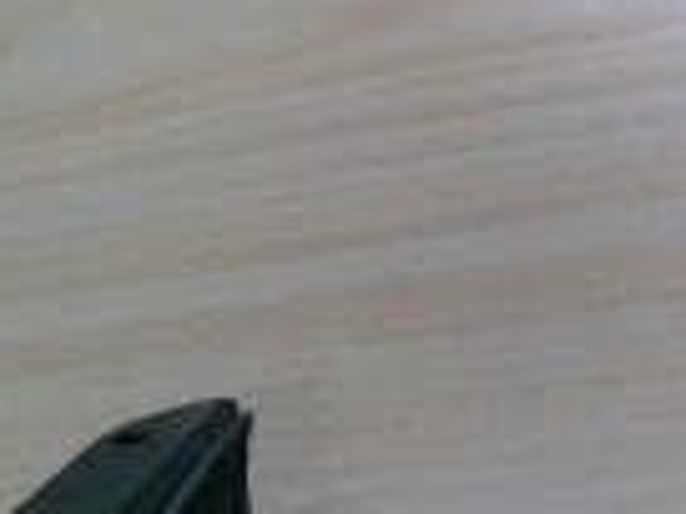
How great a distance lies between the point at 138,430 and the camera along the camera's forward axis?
89mm

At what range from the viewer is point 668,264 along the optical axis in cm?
12.0

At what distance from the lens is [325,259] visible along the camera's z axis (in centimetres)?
12.9

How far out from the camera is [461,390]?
11.6 cm

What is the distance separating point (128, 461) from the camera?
0.273 feet

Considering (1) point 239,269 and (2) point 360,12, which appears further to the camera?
(2) point 360,12

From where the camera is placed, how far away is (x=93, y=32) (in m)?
0.156

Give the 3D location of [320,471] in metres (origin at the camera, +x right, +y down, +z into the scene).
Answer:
(-0.002, 0.022, 0.113)

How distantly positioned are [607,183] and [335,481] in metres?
0.048

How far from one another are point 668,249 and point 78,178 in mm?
71

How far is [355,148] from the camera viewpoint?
0.138m

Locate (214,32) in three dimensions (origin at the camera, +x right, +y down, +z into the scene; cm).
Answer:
(-1.6, -2.9, 15.3)

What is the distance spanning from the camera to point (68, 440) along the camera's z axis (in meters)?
0.121

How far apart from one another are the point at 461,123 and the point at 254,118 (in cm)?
2.6

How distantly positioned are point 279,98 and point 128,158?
0.064 feet

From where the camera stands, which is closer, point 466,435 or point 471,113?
point 466,435

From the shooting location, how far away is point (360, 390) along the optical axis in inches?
4.63

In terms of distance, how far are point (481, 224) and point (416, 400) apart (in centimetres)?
2.4

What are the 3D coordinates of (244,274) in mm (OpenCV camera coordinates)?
(-11, 2, 129)
